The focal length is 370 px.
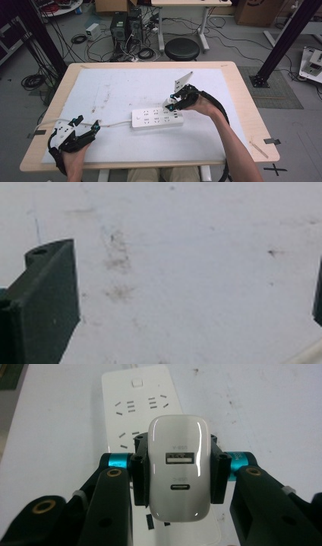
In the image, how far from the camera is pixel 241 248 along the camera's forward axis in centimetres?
29.1

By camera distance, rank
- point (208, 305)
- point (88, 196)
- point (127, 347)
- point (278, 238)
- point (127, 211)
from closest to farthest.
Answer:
point (127, 347), point (208, 305), point (278, 238), point (127, 211), point (88, 196)

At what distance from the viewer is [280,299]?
0.237 m

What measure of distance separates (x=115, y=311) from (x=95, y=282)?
0.035 metres

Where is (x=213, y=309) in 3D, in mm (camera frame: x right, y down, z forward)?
(32, 22, 228)

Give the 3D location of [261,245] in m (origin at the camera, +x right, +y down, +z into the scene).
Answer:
(0.082, -0.023, 0.297)

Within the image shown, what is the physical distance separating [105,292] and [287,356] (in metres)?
0.118

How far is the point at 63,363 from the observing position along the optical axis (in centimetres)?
19.0

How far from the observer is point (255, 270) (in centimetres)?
26.5

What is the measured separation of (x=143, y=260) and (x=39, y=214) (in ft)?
0.416

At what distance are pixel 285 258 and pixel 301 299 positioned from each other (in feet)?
0.167

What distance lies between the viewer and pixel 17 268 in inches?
10.38

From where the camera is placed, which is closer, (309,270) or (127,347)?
(127,347)

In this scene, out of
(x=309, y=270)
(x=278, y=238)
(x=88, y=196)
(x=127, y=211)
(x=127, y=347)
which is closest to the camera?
(x=127, y=347)

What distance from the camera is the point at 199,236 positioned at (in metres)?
0.306

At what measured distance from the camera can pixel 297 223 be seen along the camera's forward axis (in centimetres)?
33.1

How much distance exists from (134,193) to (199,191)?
71mm

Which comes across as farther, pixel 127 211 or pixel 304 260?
pixel 127 211

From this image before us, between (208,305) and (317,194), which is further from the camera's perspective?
(317,194)

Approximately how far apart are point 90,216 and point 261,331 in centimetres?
19.6

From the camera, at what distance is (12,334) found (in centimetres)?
7.2

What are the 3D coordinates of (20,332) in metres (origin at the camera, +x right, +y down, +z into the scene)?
(-0.027, 0.012, 0.072)

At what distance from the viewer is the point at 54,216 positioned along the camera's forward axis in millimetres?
337
